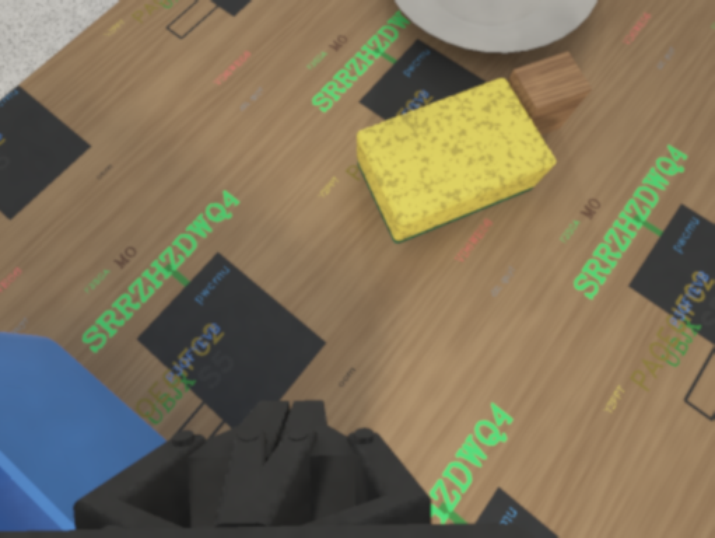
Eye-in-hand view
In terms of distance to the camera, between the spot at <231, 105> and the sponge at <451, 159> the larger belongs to the spot at <231, 105>.
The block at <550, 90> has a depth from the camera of 0.23 m.
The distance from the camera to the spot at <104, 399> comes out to 0.21 m.
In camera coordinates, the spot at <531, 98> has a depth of 0.22 m.
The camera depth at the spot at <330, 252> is 0.24 m.
